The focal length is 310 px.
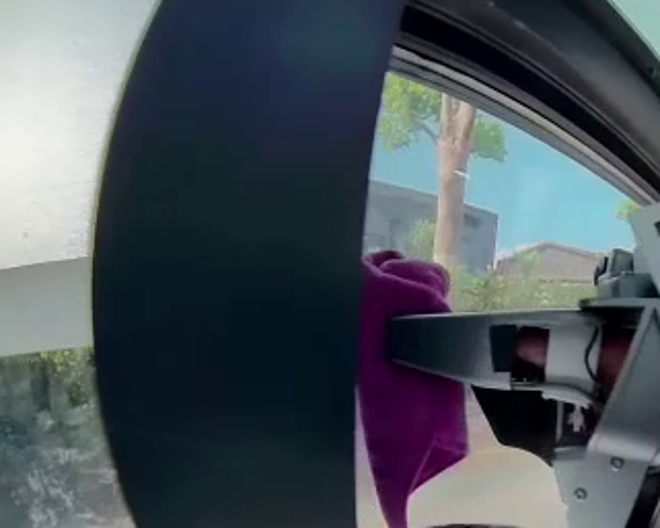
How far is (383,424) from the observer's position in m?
0.15

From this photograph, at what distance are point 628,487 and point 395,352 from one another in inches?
4.99

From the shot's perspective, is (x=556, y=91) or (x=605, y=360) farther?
(x=556, y=91)

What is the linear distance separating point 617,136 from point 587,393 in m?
0.36

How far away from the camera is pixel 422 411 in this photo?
0.14m

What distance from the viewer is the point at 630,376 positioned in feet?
0.20

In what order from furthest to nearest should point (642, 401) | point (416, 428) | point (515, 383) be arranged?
point (416, 428), point (515, 383), point (642, 401)

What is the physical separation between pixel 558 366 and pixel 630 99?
0.33 metres

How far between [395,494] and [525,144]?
354 mm

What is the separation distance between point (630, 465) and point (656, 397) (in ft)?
0.11

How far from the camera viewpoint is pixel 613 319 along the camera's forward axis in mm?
76

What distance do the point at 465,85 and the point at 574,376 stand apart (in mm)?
267

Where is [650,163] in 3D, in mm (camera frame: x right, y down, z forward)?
(385, -175, 274)

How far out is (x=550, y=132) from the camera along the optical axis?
0.28 meters

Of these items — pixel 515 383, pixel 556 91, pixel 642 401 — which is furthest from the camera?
pixel 556 91

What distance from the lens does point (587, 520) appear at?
0.07 m

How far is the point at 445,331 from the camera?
129mm

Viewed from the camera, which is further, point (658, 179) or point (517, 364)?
point (658, 179)

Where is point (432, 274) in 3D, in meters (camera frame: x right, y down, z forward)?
(0.057, 0.004, 0.175)

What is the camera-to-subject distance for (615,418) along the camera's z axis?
6.0 centimetres

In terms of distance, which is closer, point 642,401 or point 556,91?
point 642,401

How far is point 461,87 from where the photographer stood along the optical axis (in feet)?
0.85

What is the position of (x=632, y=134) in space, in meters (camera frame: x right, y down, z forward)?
(0.319, -0.187, 0.255)
